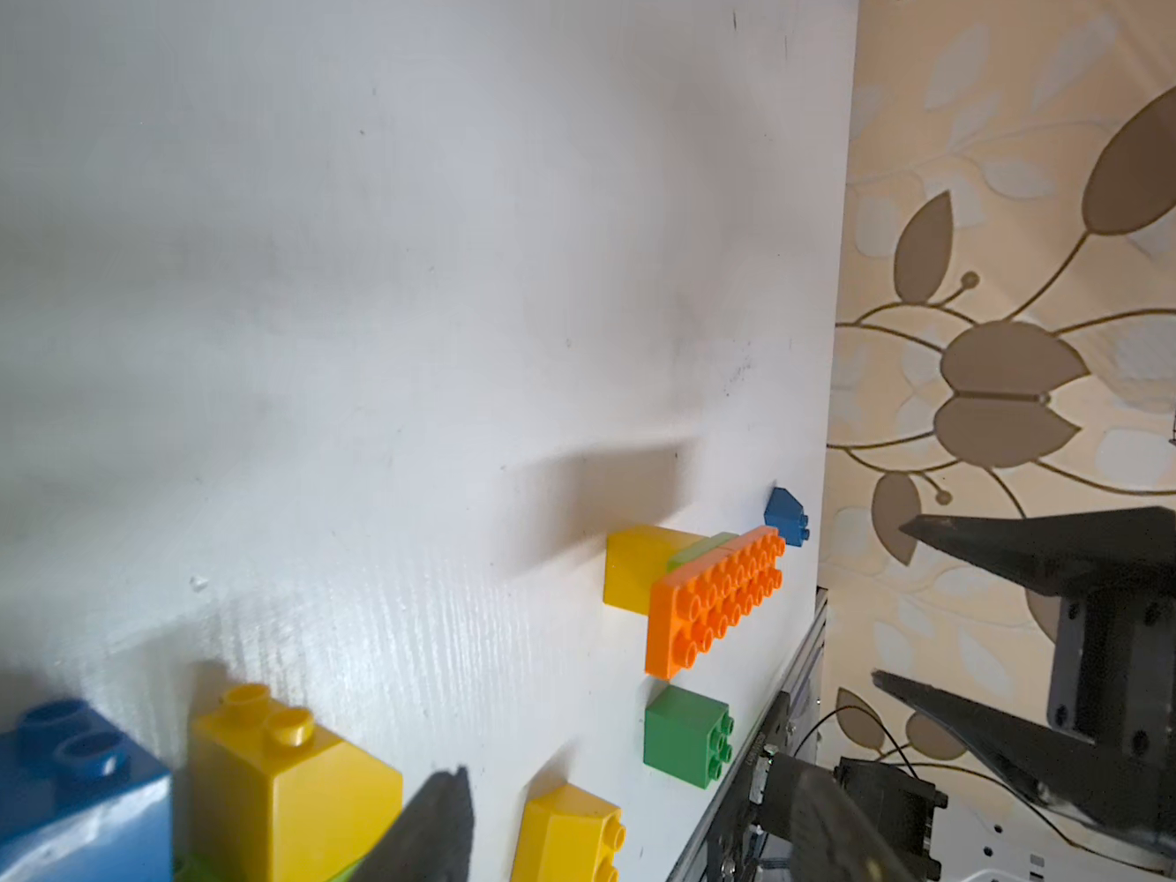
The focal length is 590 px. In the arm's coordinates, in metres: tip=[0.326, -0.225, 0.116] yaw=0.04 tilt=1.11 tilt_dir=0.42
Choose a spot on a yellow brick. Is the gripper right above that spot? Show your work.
Yellow brick: at (296, 799)
Going straight down, the gripper lands at: (275, 669)
Error right in the image: about -0.016 m, ignoring height (the point only appears right of the landing spot because of the viewpoint)
Error up in the image: about -0.012 m
Image right, in the arm's axes = (cos(yaw), sin(yaw)) = (cos(0.04), sin(0.04)) = (0.999, 0.040)
Image up, in the arm's axes = (-sin(yaw), cos(yaw)) = (-0.040, 0.999)
Move = error right * image right + error up * image up = -0.016 * (0.999, 0.040) + (-0.012) * (-0.040, 0.999) = (-0.016, -0.013) m
New position = tip + move = (0.326, -0.225) + (-0.016, -0.013) = (0.310, -0.238) m
Distance to move = sqrt((-0.016)^2 + (-0.013)^2) = 0.021 m
Lined up (within 0.02 m)? 0.021 >= 0.02, so no
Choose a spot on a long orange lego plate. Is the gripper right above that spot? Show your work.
Long orange lego plate: at (708, 594)
Going straight down, the gripper lands at: (275, 669)
Error right in the image: about 0.122 m
Error up in the image: about -0.009 m, ignoring height (the point only appears above the landing spot because of the viewpoint)
Image right, in the arm's axes = (cos(yaw), sin(yaw)) = (cos(0.04), sin(0.04)) = (0.999, 0.040)
Image up, in the arm's axes = (-sin(yaw), cos(yaw)) = (-0.040, 0.999)
Move = error right * image right + error up * image up = 0.122 * (0.999, 0.040) + (-0.009) * (-0.040, 0.999) = (0.122, -0.004) m
New position = tip + move = (0.326, -0.225) + (0.122, -0.004) = (0.448, -0.229) m
Distance to move = sqrt(0.122^2 + (-0.004)^2) = 0.122 m
Lined up (within 0.02 m)? 0.122 >= 0.02, so no
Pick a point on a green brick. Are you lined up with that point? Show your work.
Green brick: at (685, 741)
Going straight down, the gripper lands at: (275, 669)
Error right in the image: about 0.199 m
Error up in the image: about -0.116 m
Image right, in the arm's axes = (cos(yaw), sin(yaw)) = (cos(0.04), sin(0.04)) = (0.999, 0.040)
Image up, in the arm's axes = (-sin(yaw), cos(yaw)) = (-0.040, 0.999)
Move = error right * image right + error up * image up = 0.199 * (0.999, 0.040) + (-0.116) * (-0.040, 0.999) = (0.203, -0.108) m
New position = tip + move = (0.326, -0.225) + (0.203, -0.108) = (0.529, -0.333) m
Distance to move = sqrt(0.203^2 + (-0.108)^2) = 0.230 m
Lined up (within 0.02 m)? 0.230 >= 0.02, so no
